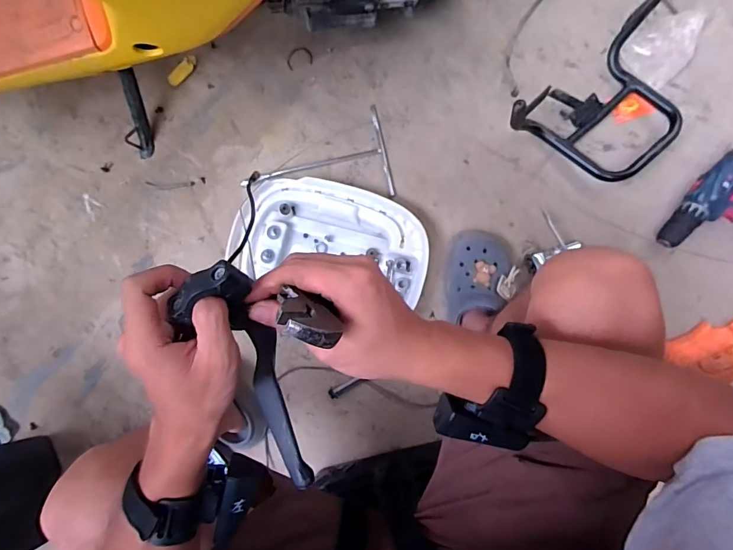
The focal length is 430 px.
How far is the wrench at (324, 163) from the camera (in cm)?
81.8
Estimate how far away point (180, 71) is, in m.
0.87
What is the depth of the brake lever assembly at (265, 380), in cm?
29.8
